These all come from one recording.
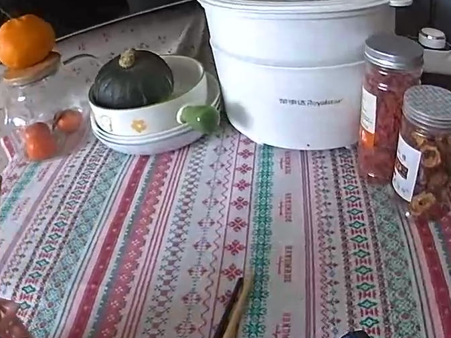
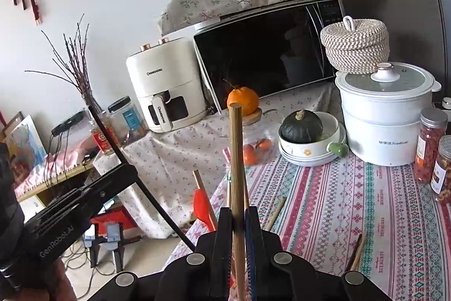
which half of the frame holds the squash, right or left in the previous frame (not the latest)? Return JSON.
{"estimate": "left"}
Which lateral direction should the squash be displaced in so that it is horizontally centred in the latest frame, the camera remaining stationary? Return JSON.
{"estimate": "left"}
